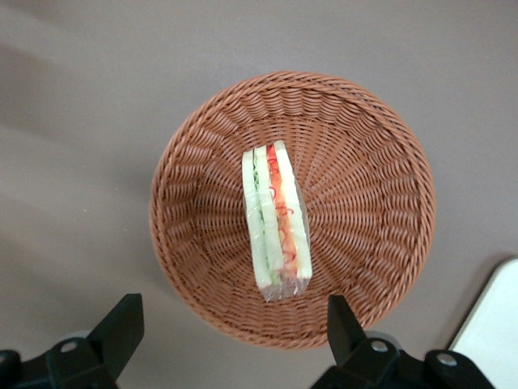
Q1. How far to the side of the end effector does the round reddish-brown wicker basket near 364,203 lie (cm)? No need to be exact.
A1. 13 centimeters right

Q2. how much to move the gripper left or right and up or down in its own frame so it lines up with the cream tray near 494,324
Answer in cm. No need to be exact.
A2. 31 centimeters right / 14 centimeters down

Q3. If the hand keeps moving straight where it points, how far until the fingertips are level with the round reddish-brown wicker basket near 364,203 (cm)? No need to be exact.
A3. 20 centimeters

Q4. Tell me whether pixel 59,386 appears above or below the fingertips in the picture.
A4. below

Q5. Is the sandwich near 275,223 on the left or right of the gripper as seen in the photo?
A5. right

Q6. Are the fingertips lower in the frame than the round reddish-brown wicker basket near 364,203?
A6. yes

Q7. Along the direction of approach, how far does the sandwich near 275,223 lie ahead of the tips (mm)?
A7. 118 millimeters

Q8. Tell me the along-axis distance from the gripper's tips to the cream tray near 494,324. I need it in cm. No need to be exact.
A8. 21 centimeters

